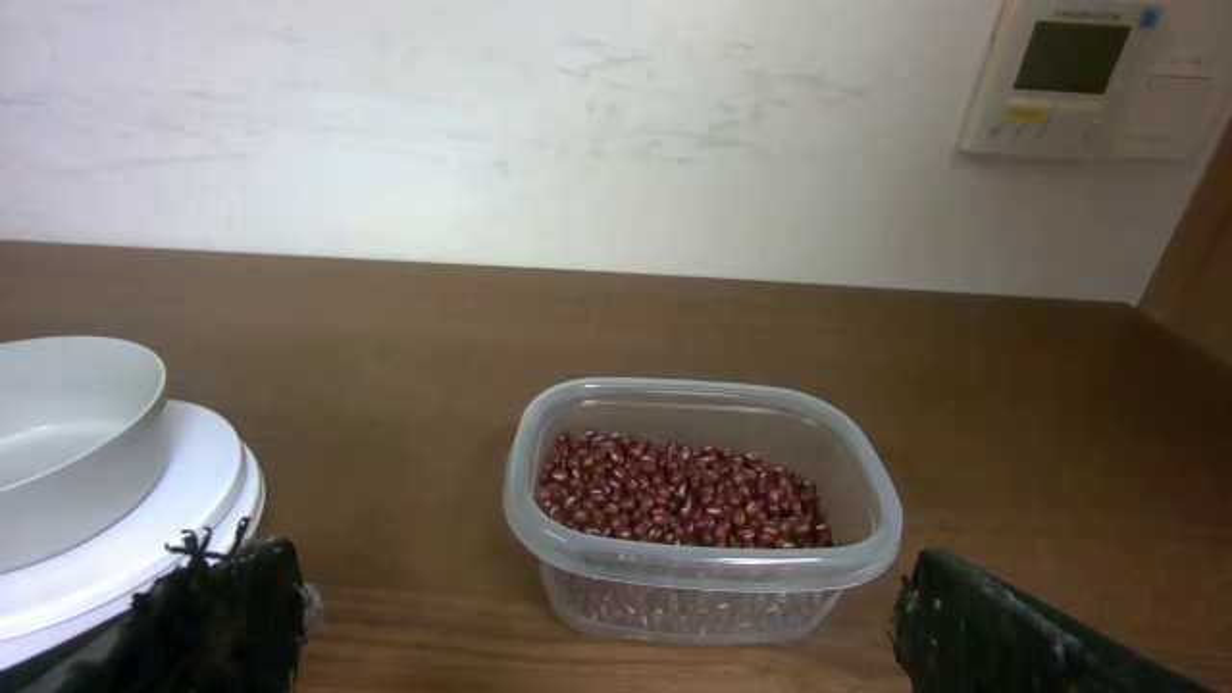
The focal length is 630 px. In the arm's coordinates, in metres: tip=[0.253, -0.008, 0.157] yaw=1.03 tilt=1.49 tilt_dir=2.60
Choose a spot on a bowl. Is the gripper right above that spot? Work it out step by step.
Bowl: pixel (83, 384)
Where the gripper would land: below the image
Gap right in the image ≈ -0.253 m
Gap up in the image ≈ 0.184 m
Image right, in the arm's axes = (cos(yaw), sin(yaw)) = (cos(1.03), sin(1.03)) = (0.515, 0.857)
Image up, in the arm's axes = (-sin(yaw), cos(yaw)) = (-0.857, 0.515)
Move = gap right × image right + gap up × image up = -0.253 × (0.515, 0.857) + 0.184 × (-0.857, 0.515) = (-0.288, -0.122) m
Goal = tip + move = (0.253, -0.008) + (-0.288, -0.122) = (-0.035, -0.130) m
Distance to move = √((-0.288)² + (-0.122)²) = 0.313 m
Lined up (within 0.02 m)? 0.313 ≥ 0.02, so no
